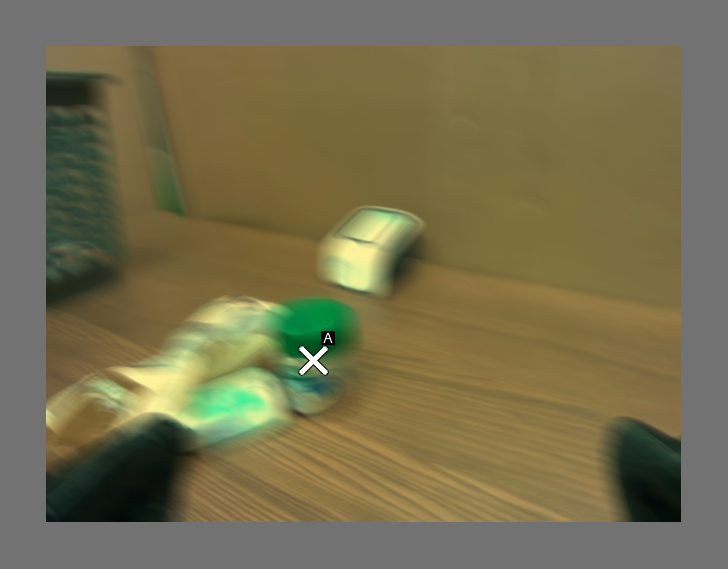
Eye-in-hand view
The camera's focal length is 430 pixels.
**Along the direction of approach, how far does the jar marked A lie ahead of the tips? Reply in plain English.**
0.217 metres more.

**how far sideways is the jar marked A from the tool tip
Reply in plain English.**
For the jar marked A: 0.076 metres to the left.

